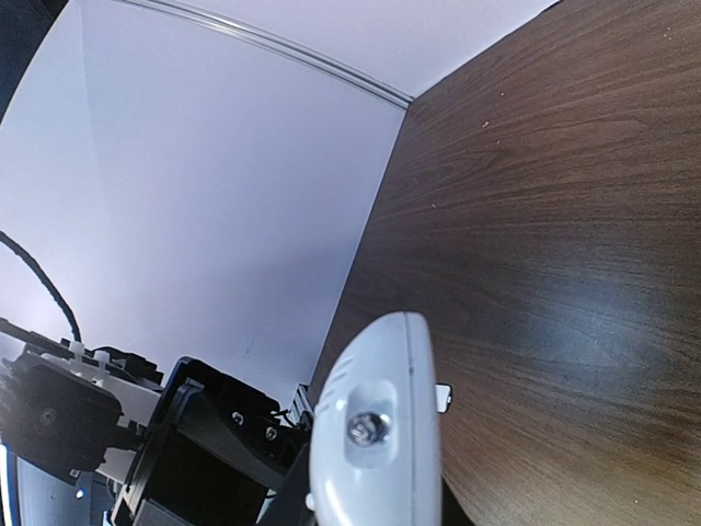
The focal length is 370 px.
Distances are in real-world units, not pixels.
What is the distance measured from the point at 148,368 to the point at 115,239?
571 mm

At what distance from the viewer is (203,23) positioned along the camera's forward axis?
70.0 cm

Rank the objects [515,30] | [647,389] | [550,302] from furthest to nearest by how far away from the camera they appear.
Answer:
[515,30] → [550,302] → [647,389]

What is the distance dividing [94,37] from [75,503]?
573.6cm

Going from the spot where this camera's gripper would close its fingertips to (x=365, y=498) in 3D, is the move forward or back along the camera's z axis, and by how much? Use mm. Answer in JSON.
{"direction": "back", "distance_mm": 52}

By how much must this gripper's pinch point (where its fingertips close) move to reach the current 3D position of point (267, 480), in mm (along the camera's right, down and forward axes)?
(-33, 23, 21)

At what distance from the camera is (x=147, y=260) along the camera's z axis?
0.71 metres

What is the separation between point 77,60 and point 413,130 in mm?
816

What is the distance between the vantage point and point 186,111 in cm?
71.5

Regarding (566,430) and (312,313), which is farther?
(312,313)

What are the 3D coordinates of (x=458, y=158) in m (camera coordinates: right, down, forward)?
(0.147, -0.147, 0.507)

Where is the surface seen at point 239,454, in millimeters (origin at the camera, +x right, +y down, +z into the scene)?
(-43, 71, 120)

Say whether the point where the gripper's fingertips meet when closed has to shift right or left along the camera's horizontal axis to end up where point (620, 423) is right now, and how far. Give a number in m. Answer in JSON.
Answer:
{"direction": "right", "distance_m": 0.164}

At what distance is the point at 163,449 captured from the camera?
0.13m

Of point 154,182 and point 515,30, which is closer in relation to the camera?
point 515,30

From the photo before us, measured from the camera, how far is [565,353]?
241mm

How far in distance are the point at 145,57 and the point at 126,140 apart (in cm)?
20.7

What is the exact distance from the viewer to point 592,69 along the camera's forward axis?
289 mm

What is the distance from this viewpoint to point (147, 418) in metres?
0.15

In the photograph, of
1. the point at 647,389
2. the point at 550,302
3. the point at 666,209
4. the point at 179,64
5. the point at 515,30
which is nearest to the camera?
the point at 647,389

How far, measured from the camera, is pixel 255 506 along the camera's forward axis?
159 mm

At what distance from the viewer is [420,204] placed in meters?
0.58

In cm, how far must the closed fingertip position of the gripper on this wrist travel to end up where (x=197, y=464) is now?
9.4

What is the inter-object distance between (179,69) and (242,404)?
806 mm

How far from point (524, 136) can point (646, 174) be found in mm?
181

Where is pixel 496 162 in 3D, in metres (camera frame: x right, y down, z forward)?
(0.169, -0.117, 0.413)

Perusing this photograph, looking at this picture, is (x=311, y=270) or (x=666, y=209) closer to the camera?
(x=666, y=209)
